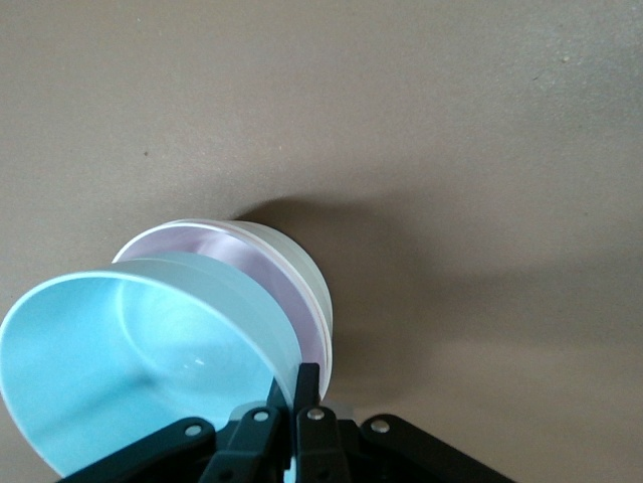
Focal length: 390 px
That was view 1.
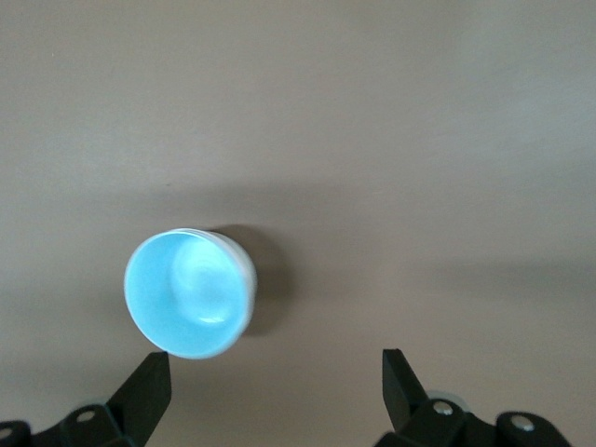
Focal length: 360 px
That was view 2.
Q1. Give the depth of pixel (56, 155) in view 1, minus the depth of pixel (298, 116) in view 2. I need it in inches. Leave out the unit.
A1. -3.6

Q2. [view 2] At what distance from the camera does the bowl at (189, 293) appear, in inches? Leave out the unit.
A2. 14.5

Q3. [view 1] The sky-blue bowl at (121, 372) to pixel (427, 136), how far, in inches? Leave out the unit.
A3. 6.8

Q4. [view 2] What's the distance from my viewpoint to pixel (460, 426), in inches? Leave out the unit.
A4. 3.8

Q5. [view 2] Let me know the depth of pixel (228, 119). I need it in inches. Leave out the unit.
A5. 13.5

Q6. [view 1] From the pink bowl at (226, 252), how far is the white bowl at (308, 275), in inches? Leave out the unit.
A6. 1.7

